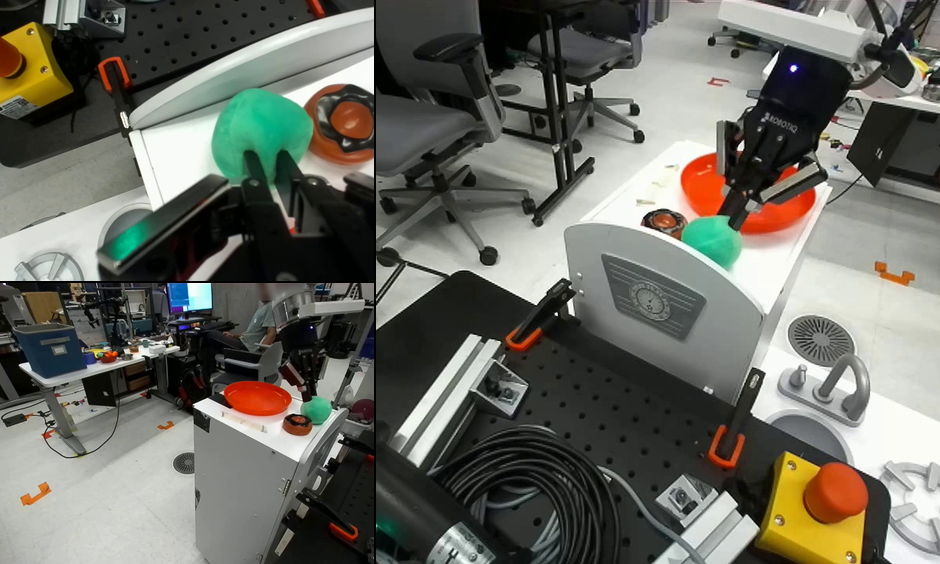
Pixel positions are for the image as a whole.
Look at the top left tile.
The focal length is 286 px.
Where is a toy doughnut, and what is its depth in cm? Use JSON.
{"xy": [351, 119], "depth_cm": 19.6}
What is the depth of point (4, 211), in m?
1.03
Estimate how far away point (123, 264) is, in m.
0.08
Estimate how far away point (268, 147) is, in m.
0.16
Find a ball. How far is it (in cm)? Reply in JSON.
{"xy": [258, 120], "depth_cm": 16.8}
